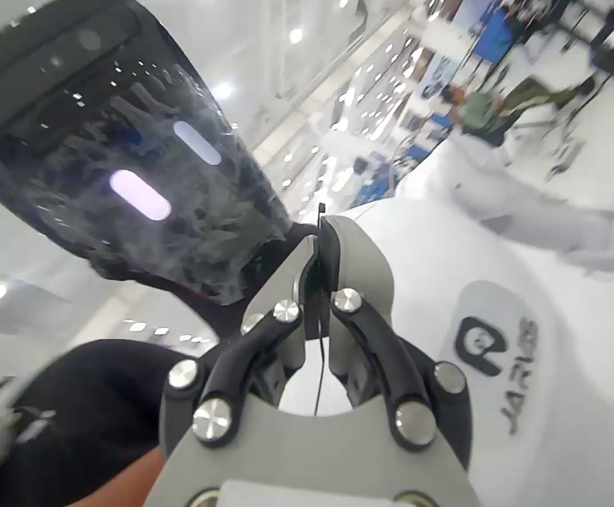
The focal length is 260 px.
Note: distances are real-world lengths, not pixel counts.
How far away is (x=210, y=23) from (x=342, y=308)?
3.301 m

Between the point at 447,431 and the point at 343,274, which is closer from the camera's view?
the point at 447,431

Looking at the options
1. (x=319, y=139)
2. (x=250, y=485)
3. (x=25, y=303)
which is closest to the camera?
(x=250, y=485)

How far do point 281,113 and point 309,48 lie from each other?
38.63 inches

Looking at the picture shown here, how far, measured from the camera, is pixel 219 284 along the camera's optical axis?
0.249m

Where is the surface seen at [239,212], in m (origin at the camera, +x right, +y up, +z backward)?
(-0.061, 0.039, -0.240)

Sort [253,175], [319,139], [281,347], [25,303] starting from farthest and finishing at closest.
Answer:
[319,139]
[25,303]
[253,175]
[281,347]

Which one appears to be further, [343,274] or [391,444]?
[343,274]

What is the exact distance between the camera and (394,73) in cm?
388.6

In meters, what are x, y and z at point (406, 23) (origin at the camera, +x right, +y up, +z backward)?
(1.665, 3.833, -3.779)

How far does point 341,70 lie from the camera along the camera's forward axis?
3.849 m

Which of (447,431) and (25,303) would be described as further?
(25,303)

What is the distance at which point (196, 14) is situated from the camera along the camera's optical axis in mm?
2197

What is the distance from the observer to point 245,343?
79 millimetres

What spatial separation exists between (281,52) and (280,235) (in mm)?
3874

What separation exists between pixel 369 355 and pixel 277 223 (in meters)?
0.212

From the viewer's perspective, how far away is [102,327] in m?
2.259

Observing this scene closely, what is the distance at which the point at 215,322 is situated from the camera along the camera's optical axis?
266 mm

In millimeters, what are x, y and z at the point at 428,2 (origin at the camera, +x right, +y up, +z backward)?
(2008, 4165, -3701)

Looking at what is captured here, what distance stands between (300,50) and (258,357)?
14.204 feet

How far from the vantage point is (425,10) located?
3.714 metres

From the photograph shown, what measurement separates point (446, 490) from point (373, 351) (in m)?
0.029

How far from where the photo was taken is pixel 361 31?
3784 mm
